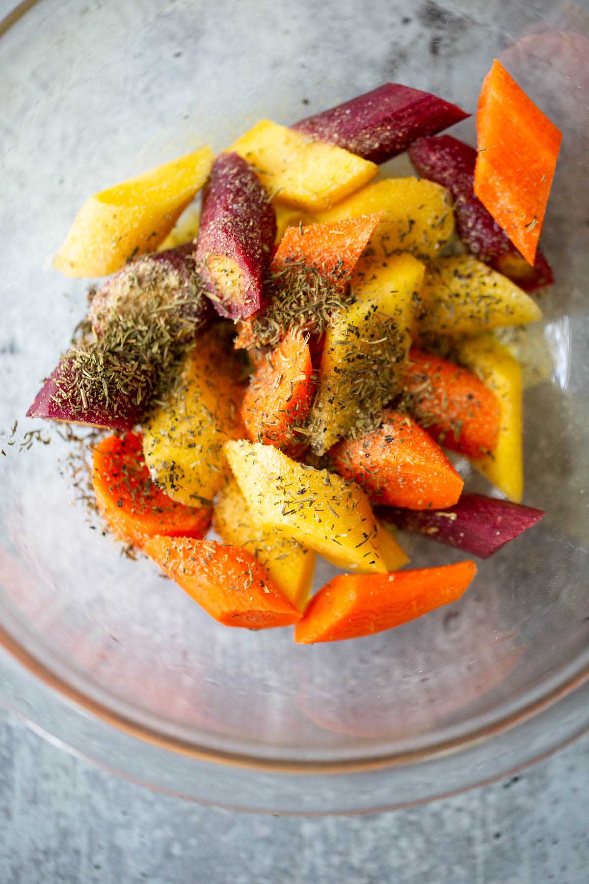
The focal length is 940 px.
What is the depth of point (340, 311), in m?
0.26
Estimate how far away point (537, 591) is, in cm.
30.3
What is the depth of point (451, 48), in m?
0.30
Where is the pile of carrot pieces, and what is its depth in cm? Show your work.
Pixel: (315, 356)
Opposite edges: (196, 599), (496, 65)
Apparent size = √((496 - 196)² + (599 - 65)²) = 612 px
True size ≈ 17.9 cm
Depth = focal length × true size / apparent size = 940 × 17.9 / 612 = 27.5 cm
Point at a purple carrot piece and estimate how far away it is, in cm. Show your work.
Pixel: (382, 120)
Opposite edges: (292, 127), (462, 110)
Apparent size = √((462 - 292)² + (127 - 110)²) = 171 px
True size ≈ 5.0 cm
Depth = focal length × true size / apparent size = 940 × 5.0 / 171 = 27.5 cm
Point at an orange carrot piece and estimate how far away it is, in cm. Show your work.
Pixel: (515, 159)
Opposite edges: (495, 58), (531, 263)
Apparent size = √((531 - 495)² + (263 - 58)²) = 208 px
True size ≈ 6.0 cm
Depth = focal length × true size / apparent size = 940 × 6.0 / 208 = 27.1 cm
